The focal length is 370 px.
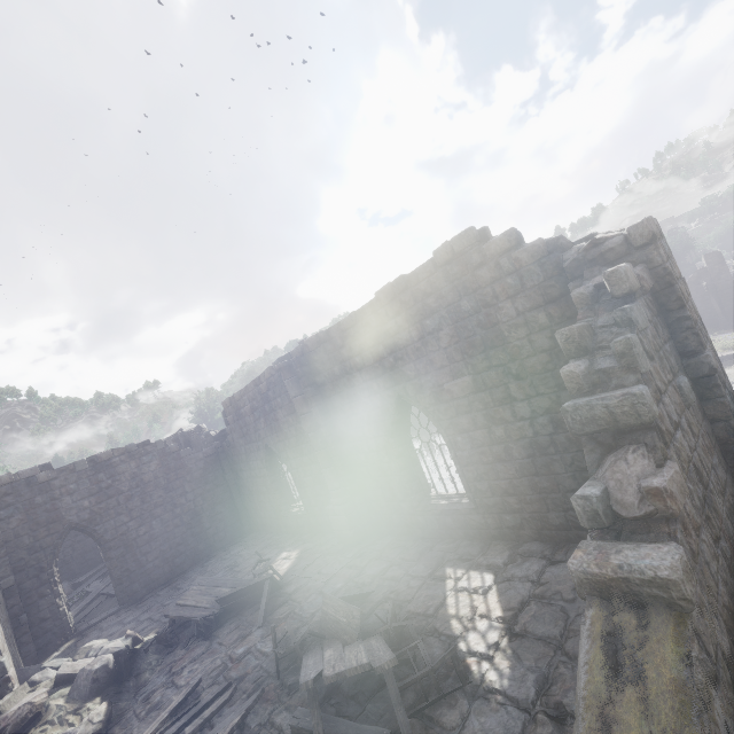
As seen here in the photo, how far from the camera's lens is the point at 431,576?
28.5ft

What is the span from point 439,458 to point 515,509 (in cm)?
2807

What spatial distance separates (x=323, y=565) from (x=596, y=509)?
32.8 feet

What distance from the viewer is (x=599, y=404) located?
155 inches

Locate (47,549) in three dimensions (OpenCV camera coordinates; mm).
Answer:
(-12694, 7270, 14586)

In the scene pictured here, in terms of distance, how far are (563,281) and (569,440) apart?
3.14 m

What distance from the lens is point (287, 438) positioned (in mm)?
14773

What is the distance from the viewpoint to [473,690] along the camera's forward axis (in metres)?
5.38

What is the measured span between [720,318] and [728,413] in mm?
39312

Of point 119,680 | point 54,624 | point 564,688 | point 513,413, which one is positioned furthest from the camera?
point 54,624

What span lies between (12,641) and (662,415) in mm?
19161

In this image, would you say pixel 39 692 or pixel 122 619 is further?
pixel 122 619

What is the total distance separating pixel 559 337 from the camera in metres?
4.74

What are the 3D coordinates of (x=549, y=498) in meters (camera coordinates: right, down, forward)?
(3.92, 2.81, 7.87)

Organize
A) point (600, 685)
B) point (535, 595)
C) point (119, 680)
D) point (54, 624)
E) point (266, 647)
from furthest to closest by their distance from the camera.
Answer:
point (54, 624), point (119, 680), point (266, 647), point (535, 595), point (600, 685)

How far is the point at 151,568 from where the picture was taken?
653 inches

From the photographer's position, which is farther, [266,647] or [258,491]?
[258,491]

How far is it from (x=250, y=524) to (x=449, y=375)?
50.9ft

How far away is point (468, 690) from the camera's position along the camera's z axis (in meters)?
5.41

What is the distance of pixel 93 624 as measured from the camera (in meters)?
14.8

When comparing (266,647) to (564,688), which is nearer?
(564,688)

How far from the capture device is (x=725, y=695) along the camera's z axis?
9.01ft

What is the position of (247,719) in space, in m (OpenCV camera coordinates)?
(-2.15, 6.32, 6.58)
